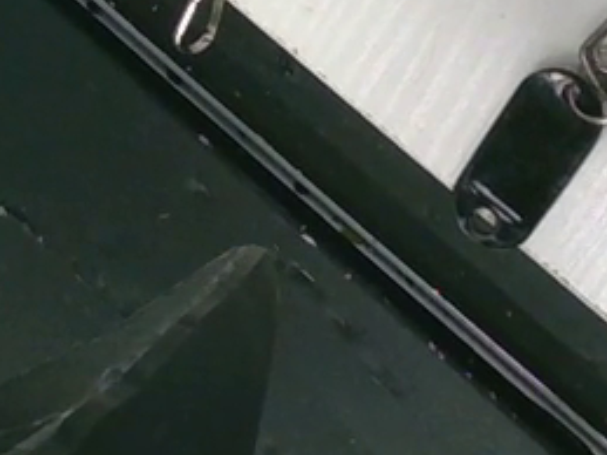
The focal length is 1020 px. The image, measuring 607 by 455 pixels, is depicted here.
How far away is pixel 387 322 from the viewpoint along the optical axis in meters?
0.266

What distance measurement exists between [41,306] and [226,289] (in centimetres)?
21.0

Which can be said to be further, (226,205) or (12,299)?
(12,299)

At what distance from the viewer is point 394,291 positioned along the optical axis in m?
0.267

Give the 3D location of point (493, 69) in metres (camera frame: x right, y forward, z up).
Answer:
(0.044, 0.228, 0.036)

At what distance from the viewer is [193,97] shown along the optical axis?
286 mm

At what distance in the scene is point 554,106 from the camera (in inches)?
8.62

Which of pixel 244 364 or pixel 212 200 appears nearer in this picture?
pixel 244 364

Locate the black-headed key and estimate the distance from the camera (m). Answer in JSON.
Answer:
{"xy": [530, 158], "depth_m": 0.226}

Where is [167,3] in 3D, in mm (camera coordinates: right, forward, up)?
(-35, 278, 60)

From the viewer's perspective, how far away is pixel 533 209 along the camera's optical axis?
22.8 centimetres

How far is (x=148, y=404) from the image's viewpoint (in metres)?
0.101

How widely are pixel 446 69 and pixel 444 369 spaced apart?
3.06 inches

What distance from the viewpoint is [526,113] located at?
0.731ft

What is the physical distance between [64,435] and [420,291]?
0.184 meters

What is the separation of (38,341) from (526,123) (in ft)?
0.577

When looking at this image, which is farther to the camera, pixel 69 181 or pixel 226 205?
pixel 69 181

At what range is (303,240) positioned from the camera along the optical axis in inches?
10.75
